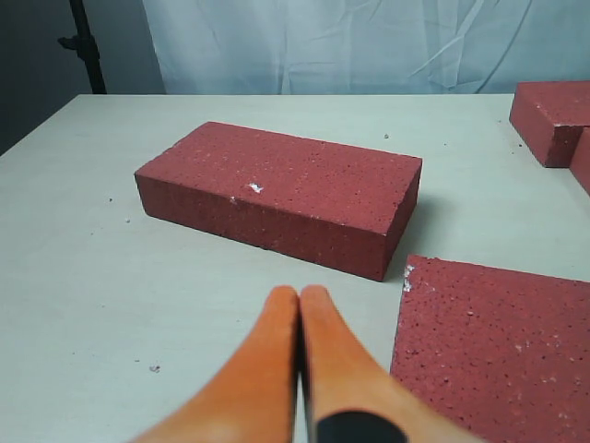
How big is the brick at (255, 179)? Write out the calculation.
Real size ≈ 24.2 cm
Opposite edges: (162, 153), (407, 222)
Apparent size = √((407 − 162)² + (222 − 153)²) = 255 px
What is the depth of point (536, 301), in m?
0.270
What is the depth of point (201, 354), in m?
0.310
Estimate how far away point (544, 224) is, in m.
0.408
